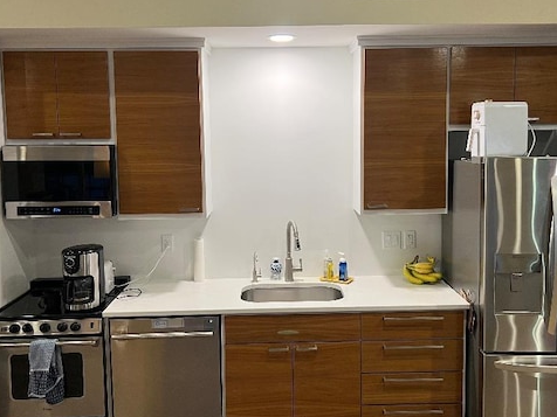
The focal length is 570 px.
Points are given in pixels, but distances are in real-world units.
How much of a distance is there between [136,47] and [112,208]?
3.14 feet

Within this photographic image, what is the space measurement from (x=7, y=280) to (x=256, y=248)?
1.54 meters

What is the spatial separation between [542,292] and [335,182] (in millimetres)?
1447

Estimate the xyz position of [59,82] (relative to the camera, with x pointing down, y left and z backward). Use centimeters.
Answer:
(-74, 128, -334)

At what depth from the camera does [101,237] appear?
3.85 m

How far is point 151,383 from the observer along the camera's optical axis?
327 cm

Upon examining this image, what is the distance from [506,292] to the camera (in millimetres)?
3022

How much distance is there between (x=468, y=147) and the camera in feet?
10.8

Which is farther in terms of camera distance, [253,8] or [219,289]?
[219,289]

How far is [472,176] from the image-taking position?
3129mm

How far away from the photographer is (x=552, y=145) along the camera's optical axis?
3.68 m

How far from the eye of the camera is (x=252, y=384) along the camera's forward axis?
130 inches

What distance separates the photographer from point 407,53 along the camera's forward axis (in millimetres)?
3353

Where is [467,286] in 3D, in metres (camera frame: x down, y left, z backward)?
(0.45, -1.08, -3.29)

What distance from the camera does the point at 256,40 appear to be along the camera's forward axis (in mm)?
3467

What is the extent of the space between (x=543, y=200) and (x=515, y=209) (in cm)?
15

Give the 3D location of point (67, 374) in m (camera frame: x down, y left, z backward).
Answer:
(0.91, 1.16, -3.22)

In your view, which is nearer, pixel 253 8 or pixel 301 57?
pixel 253 8

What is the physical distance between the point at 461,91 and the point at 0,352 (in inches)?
118

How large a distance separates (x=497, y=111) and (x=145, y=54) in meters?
2.02
